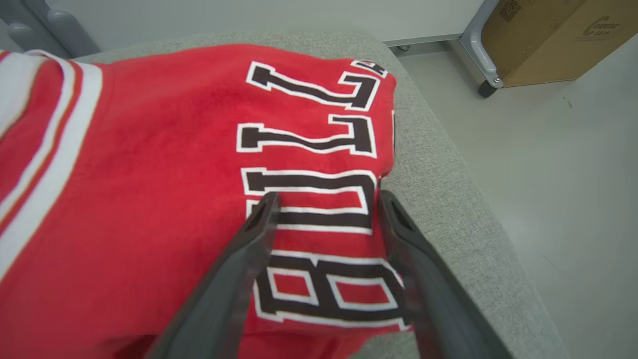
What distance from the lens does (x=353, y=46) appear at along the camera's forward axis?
0.753ft

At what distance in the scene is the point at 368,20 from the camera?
0.531 meters

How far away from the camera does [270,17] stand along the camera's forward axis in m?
0.472

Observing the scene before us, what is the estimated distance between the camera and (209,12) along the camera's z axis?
17.16 inches

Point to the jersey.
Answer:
(149, 174)

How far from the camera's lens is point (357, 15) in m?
0.512

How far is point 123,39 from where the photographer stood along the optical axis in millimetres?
437
